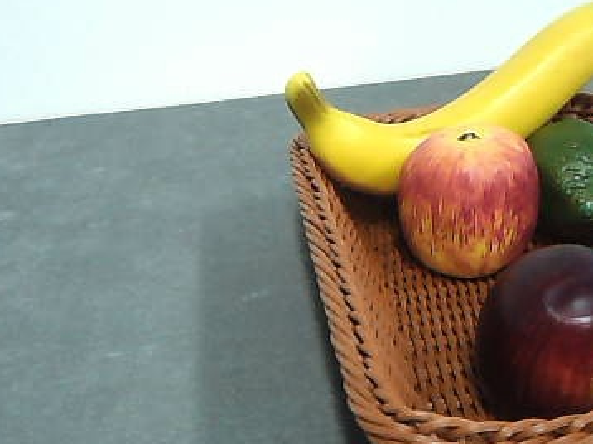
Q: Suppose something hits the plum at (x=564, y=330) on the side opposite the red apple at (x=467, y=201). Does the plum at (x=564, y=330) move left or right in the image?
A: left
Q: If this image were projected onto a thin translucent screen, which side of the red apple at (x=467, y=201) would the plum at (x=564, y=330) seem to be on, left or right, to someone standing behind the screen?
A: left
